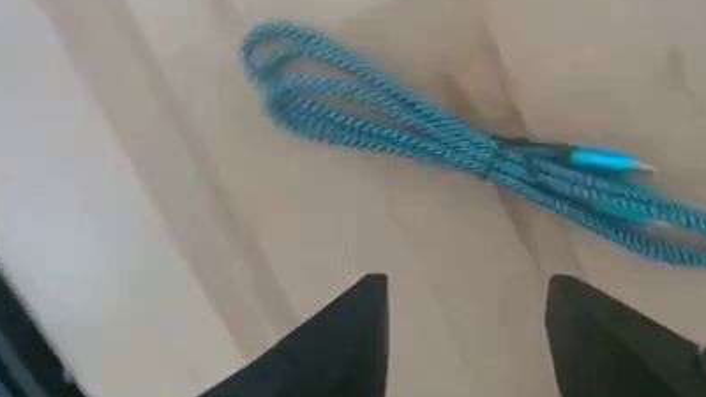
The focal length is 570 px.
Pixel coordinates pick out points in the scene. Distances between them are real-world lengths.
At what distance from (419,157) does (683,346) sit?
0.348 feet

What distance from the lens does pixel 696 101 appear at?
152 millimetres

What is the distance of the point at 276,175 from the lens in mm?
179

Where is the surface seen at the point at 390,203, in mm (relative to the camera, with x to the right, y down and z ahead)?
(12, 2, 175)

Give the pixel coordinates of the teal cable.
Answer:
(493, 150)

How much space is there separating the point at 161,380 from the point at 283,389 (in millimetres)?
159

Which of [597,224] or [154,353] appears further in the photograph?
[154,353]

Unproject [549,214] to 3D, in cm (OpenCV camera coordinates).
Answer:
(5.9, 0.5, 16.7)

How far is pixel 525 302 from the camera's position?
0.175 m

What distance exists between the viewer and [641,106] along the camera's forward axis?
0.508 feet

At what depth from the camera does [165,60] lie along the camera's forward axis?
0.578 feet

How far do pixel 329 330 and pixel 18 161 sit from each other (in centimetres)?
15.6

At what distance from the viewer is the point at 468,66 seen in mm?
161

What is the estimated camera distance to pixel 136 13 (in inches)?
6.86

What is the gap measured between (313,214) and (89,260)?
0.079 m

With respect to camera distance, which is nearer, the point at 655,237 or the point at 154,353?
the point at 655,237

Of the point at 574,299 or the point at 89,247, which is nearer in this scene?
the point at 574,299

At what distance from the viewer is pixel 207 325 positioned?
197mm
